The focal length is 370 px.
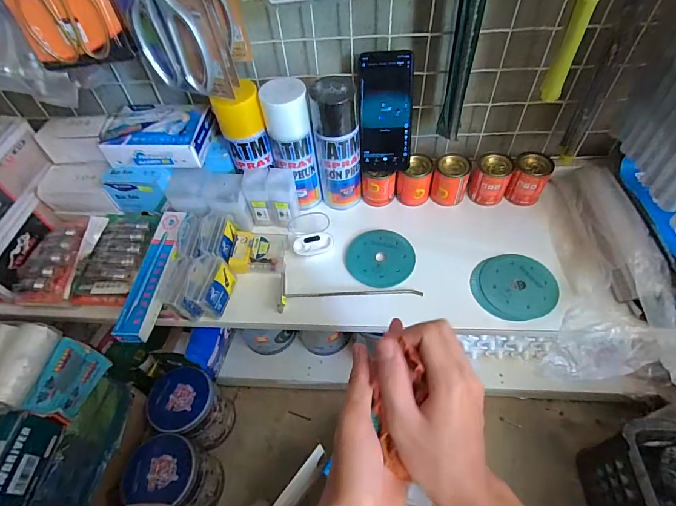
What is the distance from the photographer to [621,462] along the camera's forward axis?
56.8 centimetres

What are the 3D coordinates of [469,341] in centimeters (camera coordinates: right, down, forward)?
(25.6, 17.2, 72.1)

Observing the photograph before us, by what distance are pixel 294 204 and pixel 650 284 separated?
0.489m

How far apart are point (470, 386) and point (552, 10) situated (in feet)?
1.557

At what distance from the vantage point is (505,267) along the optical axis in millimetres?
537

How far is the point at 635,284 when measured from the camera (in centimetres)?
47.0

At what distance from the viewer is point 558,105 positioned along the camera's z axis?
558 mm

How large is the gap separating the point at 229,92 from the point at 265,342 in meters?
0.491

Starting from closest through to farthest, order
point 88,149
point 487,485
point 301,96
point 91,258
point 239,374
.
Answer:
point 487,485 < point 301,96 < point 91,258 < point 88,149 < point 239,374

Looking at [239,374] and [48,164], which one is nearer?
[48,164]

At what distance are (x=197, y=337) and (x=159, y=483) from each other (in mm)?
231

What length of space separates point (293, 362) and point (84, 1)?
0.715m

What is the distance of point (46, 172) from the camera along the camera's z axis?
0.589m

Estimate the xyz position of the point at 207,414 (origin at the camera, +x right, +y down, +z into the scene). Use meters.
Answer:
(-0.237, 0.294, 0.670)

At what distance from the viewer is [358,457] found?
252 mm

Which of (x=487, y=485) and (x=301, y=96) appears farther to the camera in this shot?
(x=301, y=96)

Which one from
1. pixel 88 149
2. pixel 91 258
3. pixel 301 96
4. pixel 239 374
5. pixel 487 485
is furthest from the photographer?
pixel 239 374

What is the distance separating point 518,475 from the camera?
0.684 meters

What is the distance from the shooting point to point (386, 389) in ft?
0.889

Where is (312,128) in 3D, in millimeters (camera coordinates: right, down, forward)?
(-35, -174, 516)

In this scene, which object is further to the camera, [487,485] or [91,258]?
[91,258]

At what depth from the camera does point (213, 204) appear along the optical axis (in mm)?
560

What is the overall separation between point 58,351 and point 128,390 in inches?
7.28
